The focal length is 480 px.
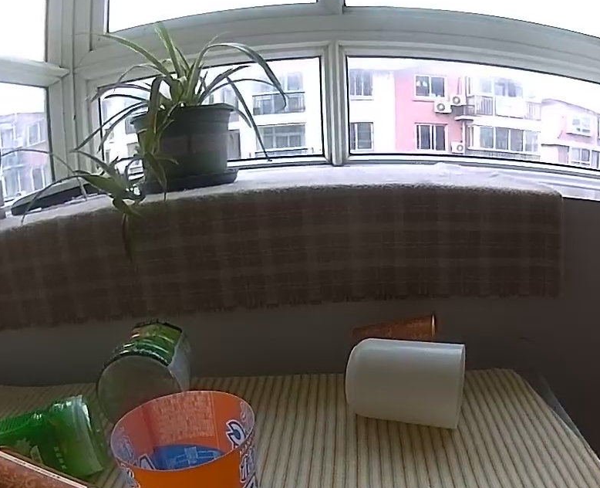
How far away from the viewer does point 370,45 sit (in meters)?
1.201

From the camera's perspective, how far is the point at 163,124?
529 mm

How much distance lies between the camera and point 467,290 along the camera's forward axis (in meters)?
0.519

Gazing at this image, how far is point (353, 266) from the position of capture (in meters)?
0.522

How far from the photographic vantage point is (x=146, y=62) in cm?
121.6

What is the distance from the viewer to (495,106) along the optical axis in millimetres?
1260

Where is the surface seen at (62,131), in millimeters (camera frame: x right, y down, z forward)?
(-662, -358, 1220)

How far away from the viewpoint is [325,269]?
1.716ft

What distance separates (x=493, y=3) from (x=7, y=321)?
1.405 metres

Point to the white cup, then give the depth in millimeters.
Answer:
(406, 381), 368 millimeters

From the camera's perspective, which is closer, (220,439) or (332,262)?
(220,439)

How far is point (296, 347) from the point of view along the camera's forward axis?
53.8 cm

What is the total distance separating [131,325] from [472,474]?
0.417 metres

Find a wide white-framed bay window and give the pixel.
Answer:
(471, 44)

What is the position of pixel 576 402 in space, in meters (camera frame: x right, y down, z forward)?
(0.378, 0.195, 0.544)

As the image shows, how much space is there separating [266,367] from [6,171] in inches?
33.81

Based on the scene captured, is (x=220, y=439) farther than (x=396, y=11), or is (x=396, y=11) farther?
(x=396, y=11)

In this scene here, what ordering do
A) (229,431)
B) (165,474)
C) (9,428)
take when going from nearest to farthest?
(165,474) → (229,431) → (9,428)

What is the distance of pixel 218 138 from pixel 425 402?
0.472 metres
